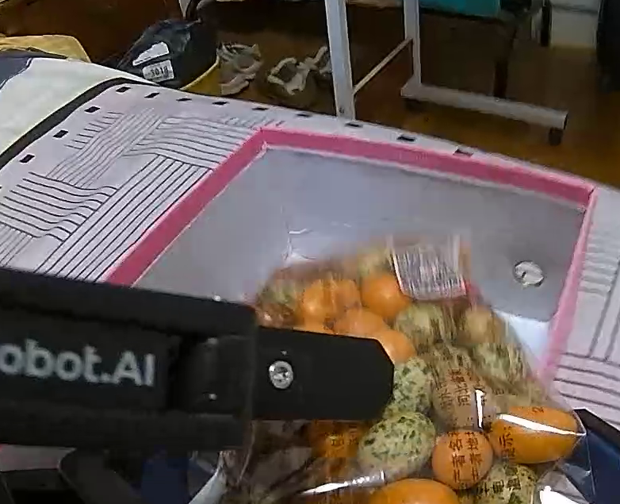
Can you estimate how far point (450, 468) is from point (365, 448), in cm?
1.8 cm.

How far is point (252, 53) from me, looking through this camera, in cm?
154.8 cm.

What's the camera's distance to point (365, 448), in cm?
11.8 cm.

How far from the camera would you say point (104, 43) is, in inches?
44.2 in.

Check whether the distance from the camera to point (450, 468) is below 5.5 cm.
No.

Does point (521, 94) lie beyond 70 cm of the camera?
Yes.

